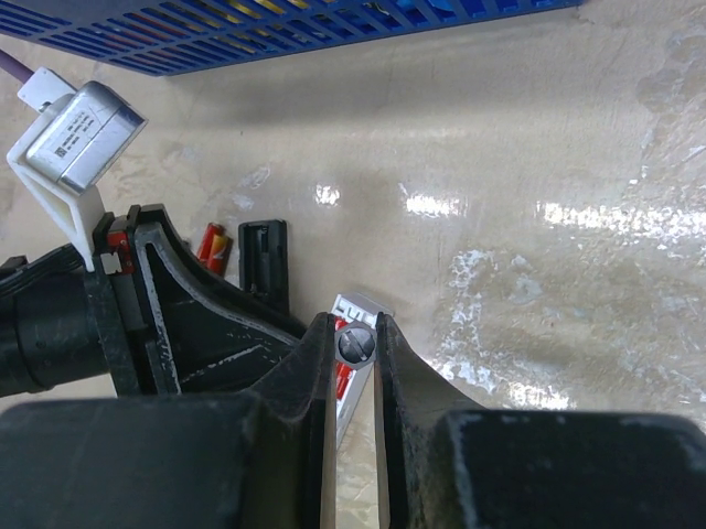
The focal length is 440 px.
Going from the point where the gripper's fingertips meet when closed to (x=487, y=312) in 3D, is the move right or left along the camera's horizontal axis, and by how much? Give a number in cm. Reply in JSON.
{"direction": "right", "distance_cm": 6.8}

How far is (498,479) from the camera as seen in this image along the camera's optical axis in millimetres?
31

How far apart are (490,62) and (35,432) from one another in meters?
0.25

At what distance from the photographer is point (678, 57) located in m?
0.19

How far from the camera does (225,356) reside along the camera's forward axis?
228 millimetres

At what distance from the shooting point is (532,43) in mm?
216

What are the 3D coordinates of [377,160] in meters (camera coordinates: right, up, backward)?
(0.010, 0.067, -0.260)

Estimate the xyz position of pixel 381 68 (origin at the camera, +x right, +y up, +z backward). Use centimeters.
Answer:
(1.2, 12.1, -25.9)

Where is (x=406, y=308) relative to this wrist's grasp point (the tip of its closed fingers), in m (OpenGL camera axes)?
(0.027, -0.003, -0.103)

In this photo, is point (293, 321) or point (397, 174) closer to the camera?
point (397, 174)

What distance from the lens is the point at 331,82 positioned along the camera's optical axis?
27.7cm

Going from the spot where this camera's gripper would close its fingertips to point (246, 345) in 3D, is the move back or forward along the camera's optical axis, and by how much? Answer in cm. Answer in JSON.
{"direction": "forward", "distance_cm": 8.3}

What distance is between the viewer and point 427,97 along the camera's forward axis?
244 millimetres

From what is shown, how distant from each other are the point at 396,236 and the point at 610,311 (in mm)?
117

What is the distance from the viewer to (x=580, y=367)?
0.21 meters

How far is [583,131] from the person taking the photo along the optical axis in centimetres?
20.5

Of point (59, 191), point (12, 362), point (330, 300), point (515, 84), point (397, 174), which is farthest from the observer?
point (330, 300)

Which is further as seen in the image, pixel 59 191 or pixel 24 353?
pixel 24 353

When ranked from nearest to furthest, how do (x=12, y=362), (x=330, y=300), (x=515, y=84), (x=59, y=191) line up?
(x=59, y=191) < (x=12, y=362) < (x=515, y=84) < (x=330, y=300)

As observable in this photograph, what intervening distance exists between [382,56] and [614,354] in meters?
0.21

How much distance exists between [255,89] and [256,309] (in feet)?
0.53

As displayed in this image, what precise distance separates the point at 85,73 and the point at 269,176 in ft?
0.89

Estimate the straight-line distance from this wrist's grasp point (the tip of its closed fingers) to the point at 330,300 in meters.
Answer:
0.13

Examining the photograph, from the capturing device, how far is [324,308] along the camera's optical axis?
11.06 inches

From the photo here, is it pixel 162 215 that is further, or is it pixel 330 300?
pixel 330 300

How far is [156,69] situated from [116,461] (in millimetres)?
377

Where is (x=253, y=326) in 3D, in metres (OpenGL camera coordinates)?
(-0.058, -0.029, -0.231)
